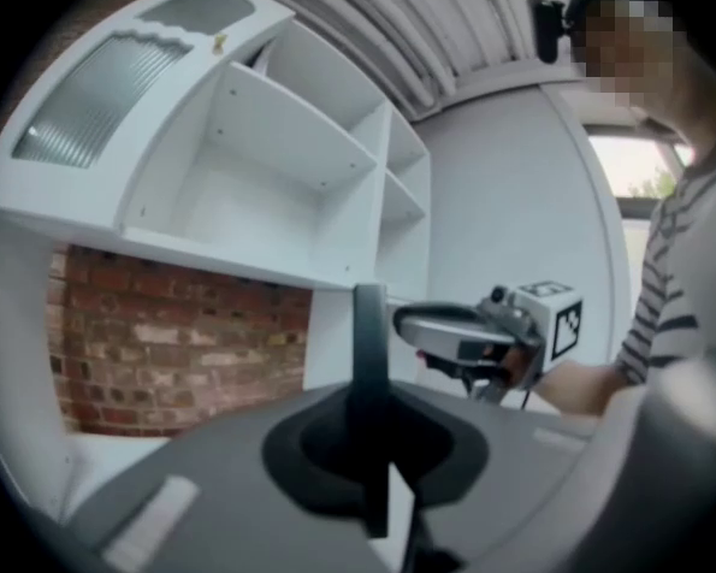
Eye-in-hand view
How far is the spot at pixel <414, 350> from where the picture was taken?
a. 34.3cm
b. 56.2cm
b.

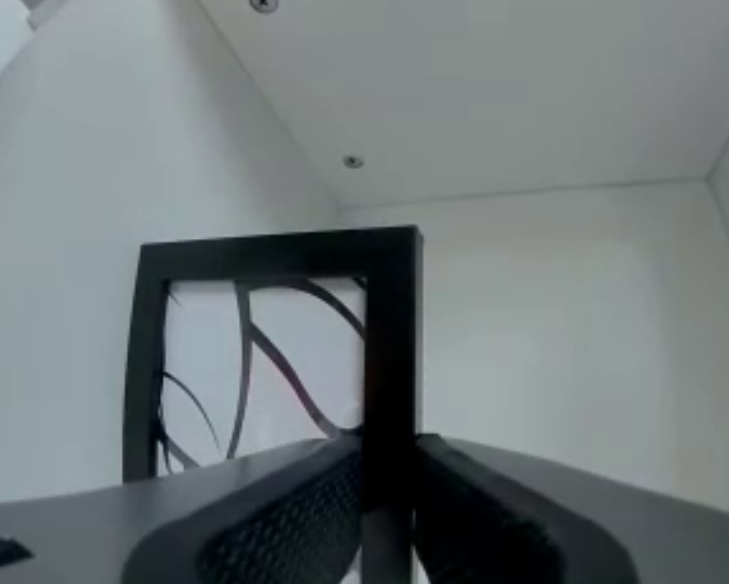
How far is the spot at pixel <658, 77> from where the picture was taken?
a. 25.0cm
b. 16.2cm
b.

